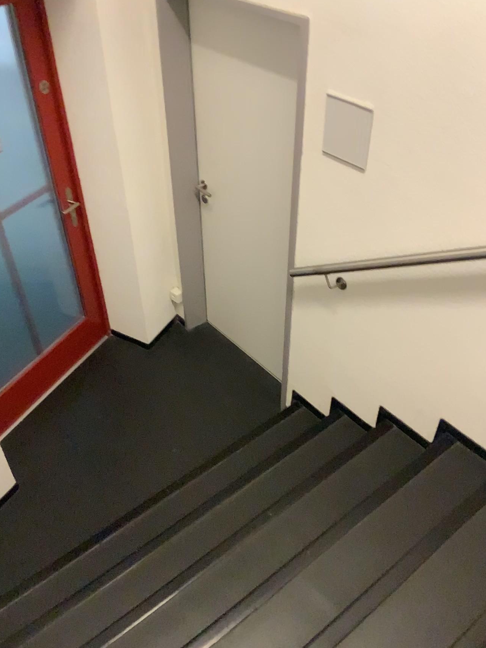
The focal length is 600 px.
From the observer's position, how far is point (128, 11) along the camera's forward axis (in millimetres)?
2607

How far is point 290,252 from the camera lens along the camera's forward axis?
9.01ft

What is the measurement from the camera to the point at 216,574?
7.02 ft

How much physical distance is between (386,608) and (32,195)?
8.08 ft

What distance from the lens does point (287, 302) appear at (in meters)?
2.87

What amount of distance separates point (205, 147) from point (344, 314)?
3.97ft

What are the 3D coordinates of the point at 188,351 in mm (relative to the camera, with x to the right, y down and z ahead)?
(-344, 171, 3783)

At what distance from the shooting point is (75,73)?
9.16ft

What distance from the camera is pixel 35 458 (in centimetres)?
315

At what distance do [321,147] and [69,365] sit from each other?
2.14 m

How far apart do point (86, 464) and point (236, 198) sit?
1.59m

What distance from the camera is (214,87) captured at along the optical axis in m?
2.86

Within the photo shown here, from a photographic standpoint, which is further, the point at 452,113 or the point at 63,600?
the point at 63,600

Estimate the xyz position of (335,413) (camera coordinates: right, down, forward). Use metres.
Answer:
(0.45, 0.44, 2.95)

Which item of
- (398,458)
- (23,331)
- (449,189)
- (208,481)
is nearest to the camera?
(449,189)

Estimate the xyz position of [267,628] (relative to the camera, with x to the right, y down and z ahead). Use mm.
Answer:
(75, 926, 1834)

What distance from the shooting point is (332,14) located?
196 centimetres

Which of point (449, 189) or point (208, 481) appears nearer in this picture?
point (449, 189)

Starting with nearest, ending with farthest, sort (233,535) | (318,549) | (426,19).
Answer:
(426,19)
(318,549)
(233,535)

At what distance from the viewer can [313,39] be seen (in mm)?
2058

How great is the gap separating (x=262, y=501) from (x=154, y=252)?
1.67 m

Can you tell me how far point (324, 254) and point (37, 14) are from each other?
1632 mm

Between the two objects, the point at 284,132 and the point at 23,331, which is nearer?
the point at 284,132
